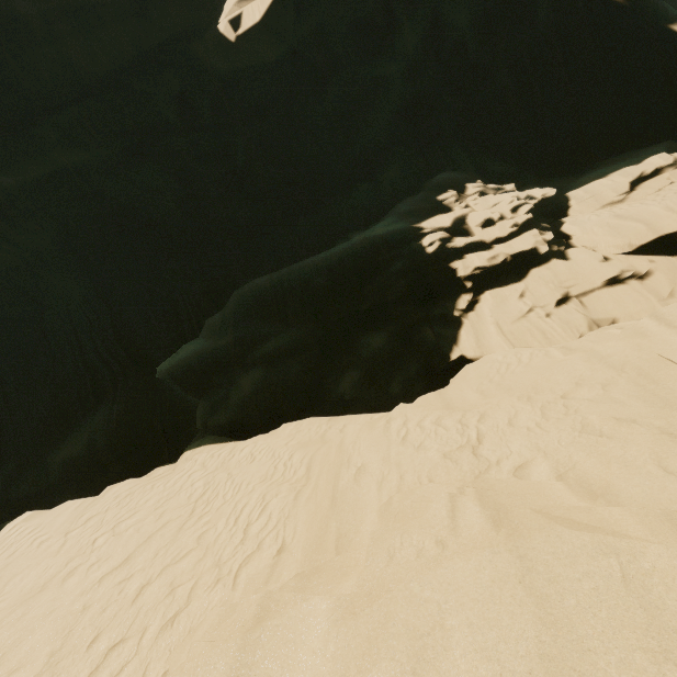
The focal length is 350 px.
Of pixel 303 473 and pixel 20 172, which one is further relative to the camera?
pixel 20 172

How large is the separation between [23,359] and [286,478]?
2253cm

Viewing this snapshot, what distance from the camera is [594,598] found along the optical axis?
1.90 m

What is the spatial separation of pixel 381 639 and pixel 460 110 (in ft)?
76.6

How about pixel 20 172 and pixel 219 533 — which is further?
pixel 20 172

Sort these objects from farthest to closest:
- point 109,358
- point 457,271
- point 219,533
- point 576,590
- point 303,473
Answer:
point 109,358, point 457,271, point 303,473, point 219,533, point 576,590

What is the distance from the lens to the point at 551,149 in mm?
18530

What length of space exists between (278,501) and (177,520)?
269cm

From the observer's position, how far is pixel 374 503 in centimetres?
512

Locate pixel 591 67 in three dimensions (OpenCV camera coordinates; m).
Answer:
(12.35, -13.19, 17.28)

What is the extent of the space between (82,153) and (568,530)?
948 inches

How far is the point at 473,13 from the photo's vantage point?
17529 millimetres

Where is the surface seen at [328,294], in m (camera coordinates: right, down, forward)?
(-0.47, -2.06, 16.58)

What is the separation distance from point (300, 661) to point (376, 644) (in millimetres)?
525

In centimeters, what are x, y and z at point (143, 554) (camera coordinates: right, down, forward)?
(-398, 441, 710)

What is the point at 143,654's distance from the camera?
502cm

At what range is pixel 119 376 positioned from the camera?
21.4 m

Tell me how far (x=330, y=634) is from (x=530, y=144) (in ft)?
74.9

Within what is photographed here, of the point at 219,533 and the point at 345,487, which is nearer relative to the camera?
the point at 345,487

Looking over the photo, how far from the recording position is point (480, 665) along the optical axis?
1.80 m

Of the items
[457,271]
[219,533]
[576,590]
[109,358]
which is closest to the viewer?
[576,590]

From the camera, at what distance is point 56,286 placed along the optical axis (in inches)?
840

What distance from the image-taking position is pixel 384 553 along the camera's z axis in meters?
3.15
